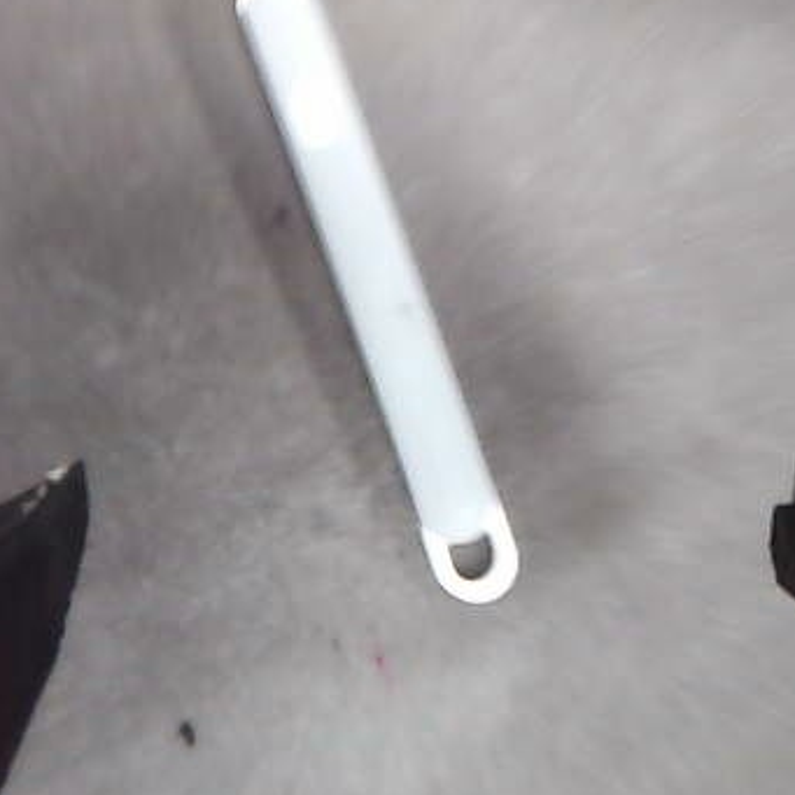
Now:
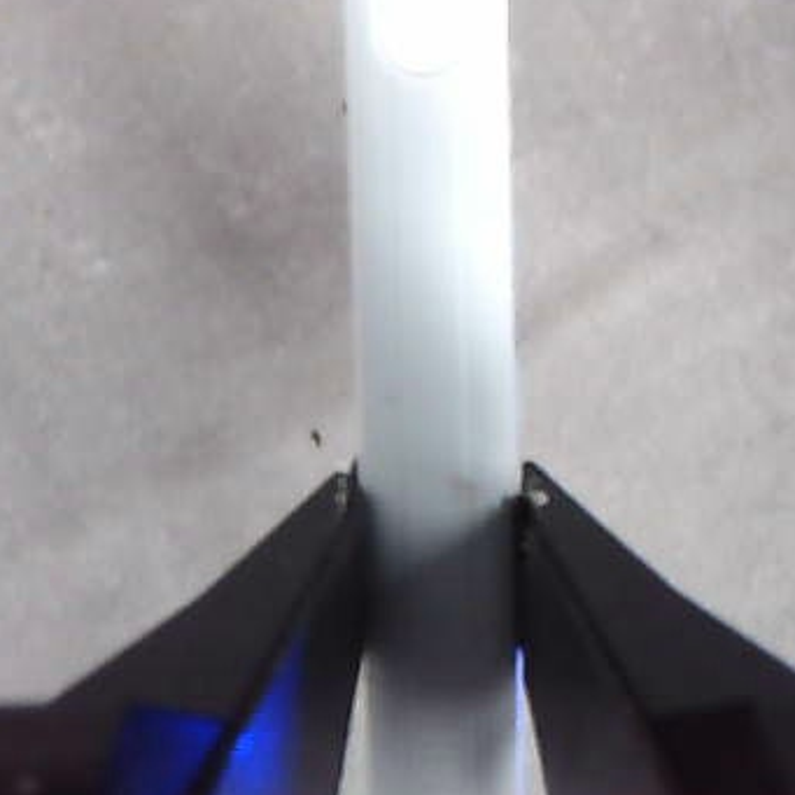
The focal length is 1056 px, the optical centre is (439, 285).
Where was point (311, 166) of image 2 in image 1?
[223, 299]
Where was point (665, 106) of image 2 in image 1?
[716, 260]
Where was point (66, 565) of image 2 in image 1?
out of view
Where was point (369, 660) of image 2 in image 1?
moved
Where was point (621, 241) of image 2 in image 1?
[652, 447]
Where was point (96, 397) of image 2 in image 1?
out of view
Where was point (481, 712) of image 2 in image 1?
moved
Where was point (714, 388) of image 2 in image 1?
[773, 677]
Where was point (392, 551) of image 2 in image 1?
moved
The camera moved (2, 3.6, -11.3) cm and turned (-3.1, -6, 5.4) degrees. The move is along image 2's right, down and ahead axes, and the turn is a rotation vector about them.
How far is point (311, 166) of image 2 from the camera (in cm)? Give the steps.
Match in image 1: (223, 299)
Lens distortion: small
Corrected for the turn = (223, 299) rotated by (3.1, 6, -5.4) degrees = (336, 257)
Parallax in y = 257 − 166 = 91 px
Pixels from centre = 257 − 285 = -28 px
Depth = (focal length × move down − pixels from centre × move ahead) ÷ parallax = (1056 × 3.6 − (-28) × (-11.3)) ÷ 91 = (3801.6 − 316.4) ÷ 91 = 3485.2 ÷ 91 = 38.3 cm
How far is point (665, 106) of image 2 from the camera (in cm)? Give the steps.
Match in image 1: (716, 260)
Lens distortion: small
Corrected for the turn = (716, 260) rotated by (3.1, 6, -5.4) degrees = (833, 169)
Parallax in x = 833 − 665 = 168 px
Pixels from centre = 833 − 439 = 394 px
Depth = (focal length × move right − pixels from centre × move ahead) ÷ parallax = (1056 × 2 − 394 × (-11.3)) ÷ 168 = (2112 − (-4452.2)) ÷ 168 = 6564.2 ÷ 168 = 39.1 cm
